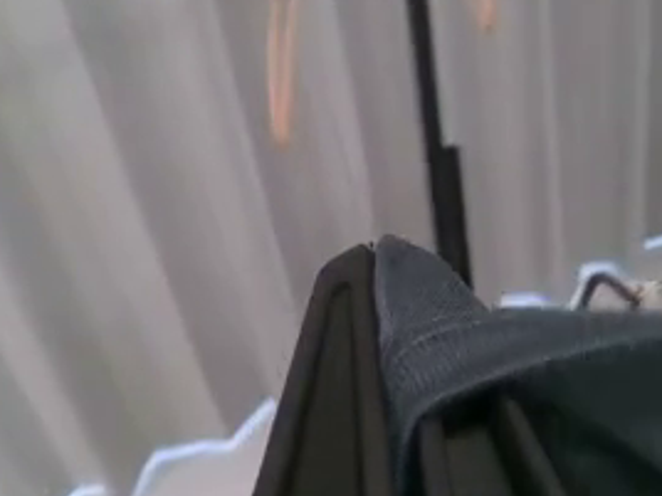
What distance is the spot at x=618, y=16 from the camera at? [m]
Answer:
1.55 m.
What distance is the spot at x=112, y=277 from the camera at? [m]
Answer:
1.33 m.
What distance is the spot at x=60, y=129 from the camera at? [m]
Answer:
1.20 m.
